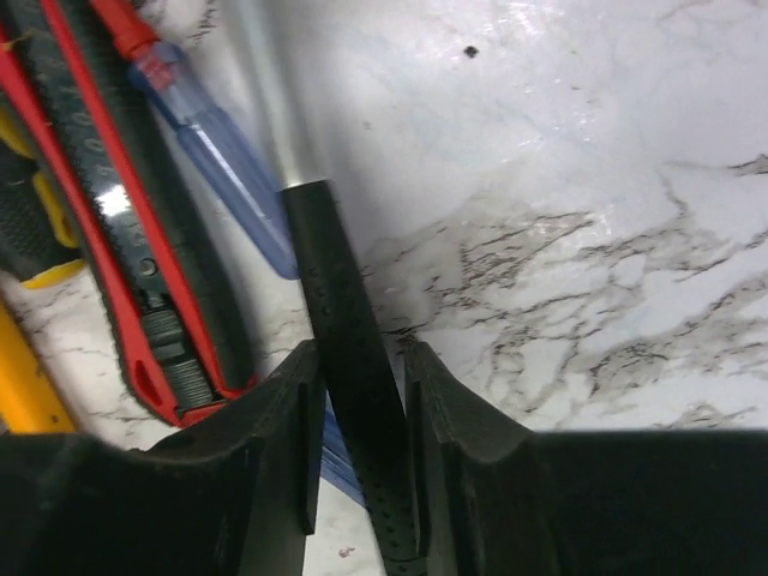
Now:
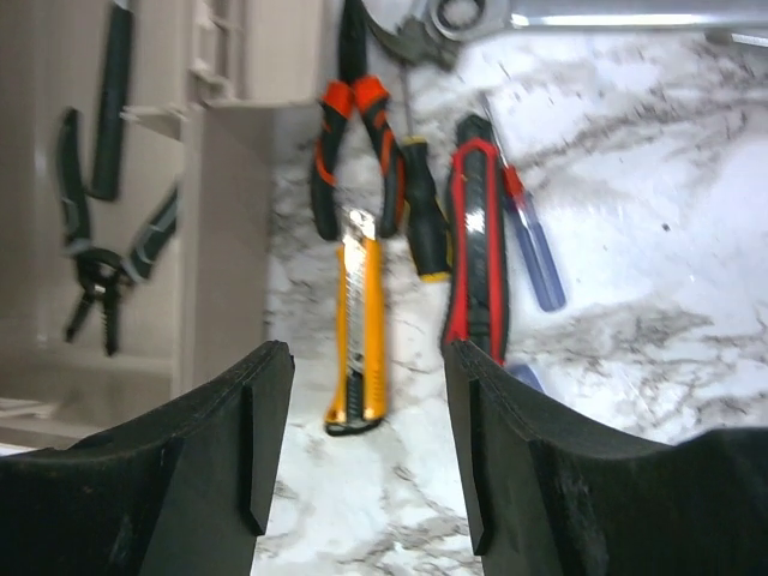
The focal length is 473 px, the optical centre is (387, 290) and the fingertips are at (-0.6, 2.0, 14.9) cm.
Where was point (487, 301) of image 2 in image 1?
[170, 292]
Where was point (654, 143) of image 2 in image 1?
out of view
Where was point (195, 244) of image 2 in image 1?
out of view
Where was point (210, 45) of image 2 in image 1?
out of view
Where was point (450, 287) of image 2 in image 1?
[95, 283]
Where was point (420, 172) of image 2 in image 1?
out of view
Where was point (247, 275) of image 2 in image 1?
out of view
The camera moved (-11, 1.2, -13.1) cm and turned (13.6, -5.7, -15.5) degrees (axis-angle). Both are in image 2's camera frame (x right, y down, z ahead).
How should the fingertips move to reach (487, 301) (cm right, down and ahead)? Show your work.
Same point in image 1: (170, 292)
Lens distortion: small
Corrected for the turn = (170, 292) rotated by (-13.6, 5.7, 15.5) degrees = (214, 351)
Disparity in x = 214 − 487 = -273 px
Pixels from centre = 214 − 387 = -173 px
Depth = (focal length × move right − pixels from centre × move ahead) ÷ disparity = (473 × (-11) − (-173) × (-13.1)) ÷ (-273) = (-5203 − 2266.3) ÷ (-273) = -7469.3 ÷ (-273) = 27.4 cm
Right of the camera = (x − centre x) × depth ÷ focal length = (487 − 387) × 27.4 ÷ 473 = 5.8 cm
Down from the camera = (y − centre y) × depth ÷ focal length = (301 − 290) × 27.4 ÷ 473 = 0.6 cm
From the fingertips = (right, down, depth) − fingertips = (5.8, 0.6, 27.4) − (-0.6, 2.0, 14.9) = (6.4, -1.4, 12.5) cm
Is that point where the fingertips would close? no
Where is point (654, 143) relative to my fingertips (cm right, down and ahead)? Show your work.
Same point in image 1: out of view, so can't triangulate
Estimated depth ≈ 26.2 cm
Right of the camera ≈ 15.0 cm
Down from the camera ≈ -8.3 cm
From the fingertips = (right, down, depth) − fingertips = (15.0, -8.3, 26.2) − (-0.6, 2.0, 14.9) = (15.6, -10.3, 11.3) cm
Is that point where the fingertips would close? no
